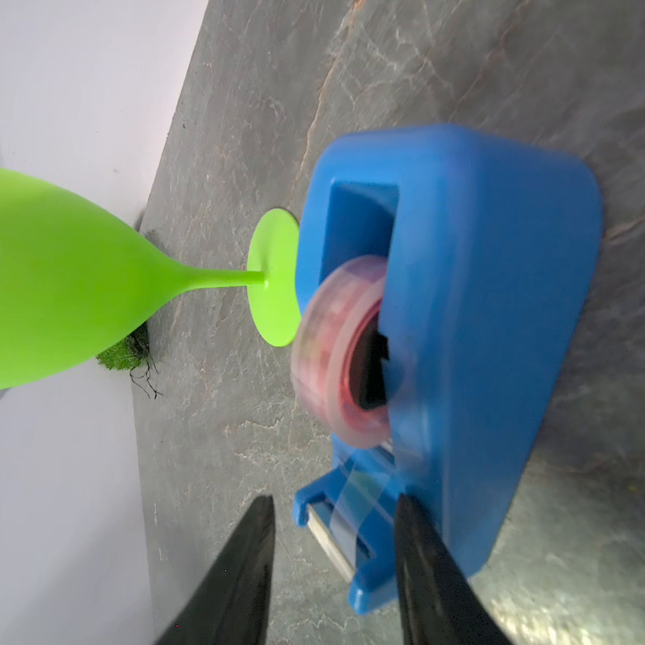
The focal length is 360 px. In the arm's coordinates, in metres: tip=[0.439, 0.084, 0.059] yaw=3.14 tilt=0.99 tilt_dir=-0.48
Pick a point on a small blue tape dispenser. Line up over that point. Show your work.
Small blue tape dispenser: pixel (482, 280)
Going straight down, the gripper lands at: (373, 501)
Gap right in the image ≈ 0.037 m
Gap up in the image ≈ 0.058 m
Image right, in the arm's axes = (cos(yaw), sin(yaw)) = (cos(3.14), sin(3.14)) = (-1.000, 0.002)
Image up, in the arm's axes = (-sin(yaw), cos(yaw)) = (-0.002, -1.000)
Move = gap right × image right + gap up × image up = 0.037 × (-1.000, 0.002) + 0.058 × (-0.002, -1.000) = (-0.037, -0.058) m
New position = tip + move = (0.439, 0.084) + (-0.037, -0.058) = (0.402, 0.026) m
Distance to move = √((-0.037)² + (-0.058)²) = 0.069 m
Already lined up (within 0.02 m)? 0.069 ≥ 0.02, so no
